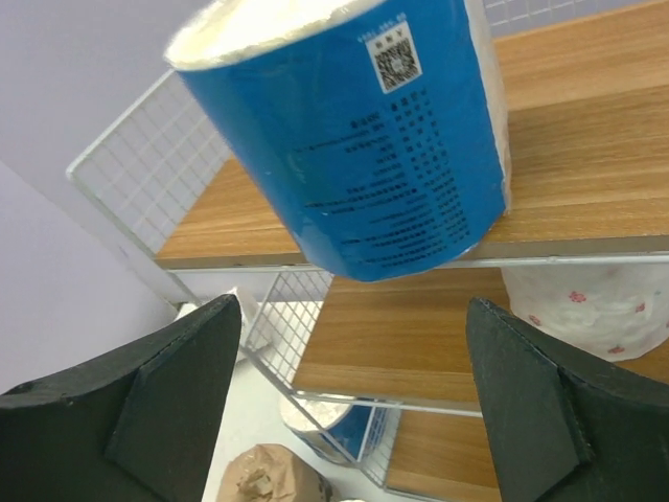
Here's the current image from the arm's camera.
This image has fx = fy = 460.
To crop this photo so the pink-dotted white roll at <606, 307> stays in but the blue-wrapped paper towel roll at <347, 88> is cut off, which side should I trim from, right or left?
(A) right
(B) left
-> (B)
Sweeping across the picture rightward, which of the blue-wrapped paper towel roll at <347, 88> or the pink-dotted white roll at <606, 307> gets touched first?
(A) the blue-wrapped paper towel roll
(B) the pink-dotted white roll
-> (A)
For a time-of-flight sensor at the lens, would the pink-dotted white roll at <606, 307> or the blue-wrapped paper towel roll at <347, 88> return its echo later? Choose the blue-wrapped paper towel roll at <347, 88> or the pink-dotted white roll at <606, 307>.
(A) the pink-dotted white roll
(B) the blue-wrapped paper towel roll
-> (A)
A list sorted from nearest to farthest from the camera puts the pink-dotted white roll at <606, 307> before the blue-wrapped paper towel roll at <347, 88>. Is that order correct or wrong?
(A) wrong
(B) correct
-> (A)
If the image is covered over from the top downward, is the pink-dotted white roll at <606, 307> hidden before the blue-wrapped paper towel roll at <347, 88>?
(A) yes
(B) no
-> (B)
